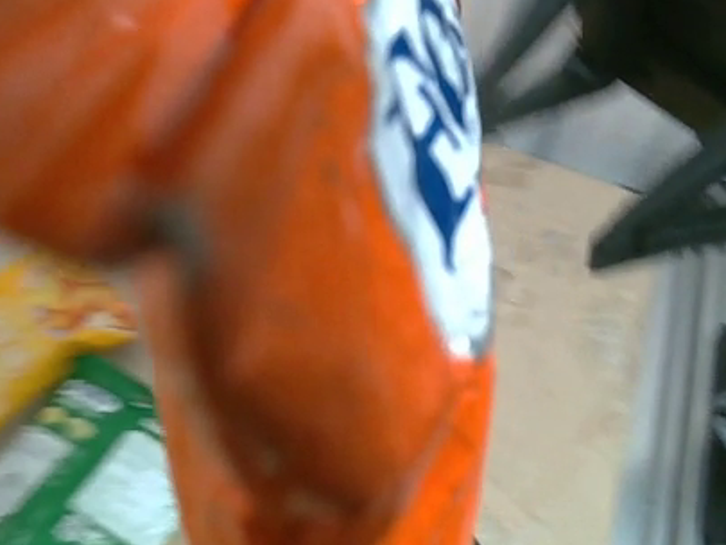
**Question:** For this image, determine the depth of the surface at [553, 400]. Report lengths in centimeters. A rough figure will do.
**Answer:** Depth: 53 centimeters.

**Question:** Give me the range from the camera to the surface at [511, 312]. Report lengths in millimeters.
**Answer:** Around 582 millimeters.

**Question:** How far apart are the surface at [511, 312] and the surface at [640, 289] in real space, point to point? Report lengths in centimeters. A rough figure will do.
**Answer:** Straight line: 13 centimeters.

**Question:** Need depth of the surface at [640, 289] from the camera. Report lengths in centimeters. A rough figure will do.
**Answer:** Roughly 62 centimeters from the viewpoint.

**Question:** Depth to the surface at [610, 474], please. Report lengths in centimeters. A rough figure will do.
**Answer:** Its depth is about 50 centimeters.

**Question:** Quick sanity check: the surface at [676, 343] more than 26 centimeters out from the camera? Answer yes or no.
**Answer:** yes

